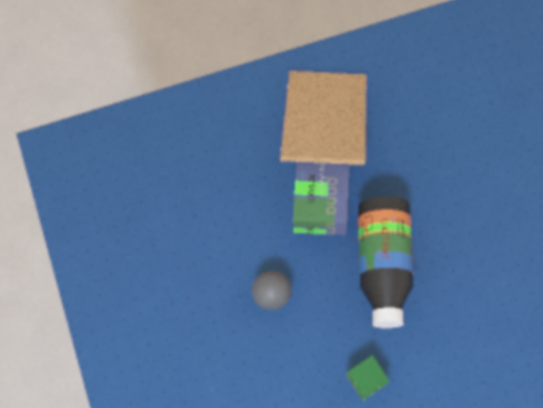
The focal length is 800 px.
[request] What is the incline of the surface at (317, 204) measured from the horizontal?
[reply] 0°
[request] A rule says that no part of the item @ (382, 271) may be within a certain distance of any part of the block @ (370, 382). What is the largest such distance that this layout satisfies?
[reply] 3.1 centimeters
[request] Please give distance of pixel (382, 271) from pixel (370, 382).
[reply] 10.8 centimeters
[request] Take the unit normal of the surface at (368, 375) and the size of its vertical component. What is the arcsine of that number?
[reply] 90°
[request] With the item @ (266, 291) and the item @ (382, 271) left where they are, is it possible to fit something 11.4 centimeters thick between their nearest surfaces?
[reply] no
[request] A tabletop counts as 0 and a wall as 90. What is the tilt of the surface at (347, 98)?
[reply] 20°
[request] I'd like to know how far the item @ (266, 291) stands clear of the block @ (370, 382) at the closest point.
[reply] 9.3 centimeters
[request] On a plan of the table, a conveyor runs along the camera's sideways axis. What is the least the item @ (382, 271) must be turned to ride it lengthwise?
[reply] 89°
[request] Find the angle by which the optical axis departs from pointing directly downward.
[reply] 21°
